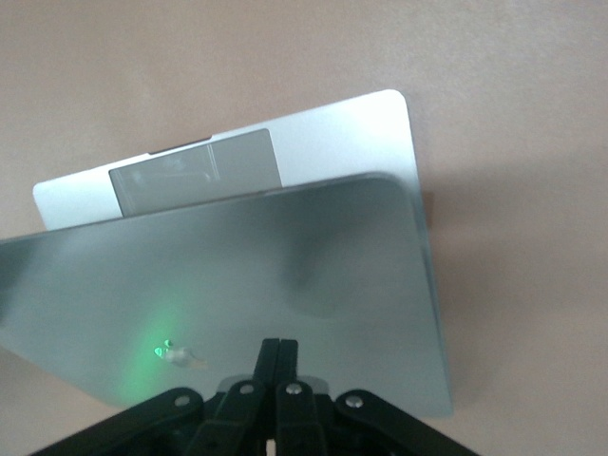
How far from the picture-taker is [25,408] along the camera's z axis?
14.97 inches

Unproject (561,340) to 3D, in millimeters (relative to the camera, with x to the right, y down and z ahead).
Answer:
(153, 67, 218)

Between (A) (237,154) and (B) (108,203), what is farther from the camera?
(B) (108,203)

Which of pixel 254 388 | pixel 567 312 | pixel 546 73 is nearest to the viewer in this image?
pixel 254 388

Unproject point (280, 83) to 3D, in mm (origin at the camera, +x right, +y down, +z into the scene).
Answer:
(-16, -92, 229)

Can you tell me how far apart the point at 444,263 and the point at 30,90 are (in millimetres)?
335

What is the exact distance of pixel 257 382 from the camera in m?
0.121

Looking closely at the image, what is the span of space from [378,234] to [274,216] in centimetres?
6.4

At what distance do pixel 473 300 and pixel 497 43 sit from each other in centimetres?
14.7

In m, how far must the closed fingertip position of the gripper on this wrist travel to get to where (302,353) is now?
0.100

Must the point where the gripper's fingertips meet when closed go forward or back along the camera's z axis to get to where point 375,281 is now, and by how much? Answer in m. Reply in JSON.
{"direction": "forward", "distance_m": 0.062}

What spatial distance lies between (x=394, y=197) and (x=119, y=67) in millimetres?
214

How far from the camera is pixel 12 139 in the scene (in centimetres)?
30.4

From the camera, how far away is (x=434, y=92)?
20.6 cm

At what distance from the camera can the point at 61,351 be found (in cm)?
32.9

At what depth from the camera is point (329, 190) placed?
213mm

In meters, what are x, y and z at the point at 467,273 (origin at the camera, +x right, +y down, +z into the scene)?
(0.099, 0.027, 0.224)

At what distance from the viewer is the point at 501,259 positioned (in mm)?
217

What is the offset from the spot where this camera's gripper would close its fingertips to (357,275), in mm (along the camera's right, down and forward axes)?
(42, -32, 63)

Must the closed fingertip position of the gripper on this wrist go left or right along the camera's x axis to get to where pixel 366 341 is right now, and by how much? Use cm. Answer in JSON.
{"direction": "right", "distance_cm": 5.0}

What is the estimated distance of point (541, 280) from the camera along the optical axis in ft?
0.701

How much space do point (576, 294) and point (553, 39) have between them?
0.458 ft

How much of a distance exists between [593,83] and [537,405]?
192mm

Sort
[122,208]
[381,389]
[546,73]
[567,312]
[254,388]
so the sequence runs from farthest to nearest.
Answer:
[122,208], [381,389], [567,312], [546,73], [254,388]

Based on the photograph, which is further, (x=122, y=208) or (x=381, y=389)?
(x=122, y=208)

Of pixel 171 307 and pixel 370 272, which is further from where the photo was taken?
pixel 171 307

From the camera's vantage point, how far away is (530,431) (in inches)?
9.34
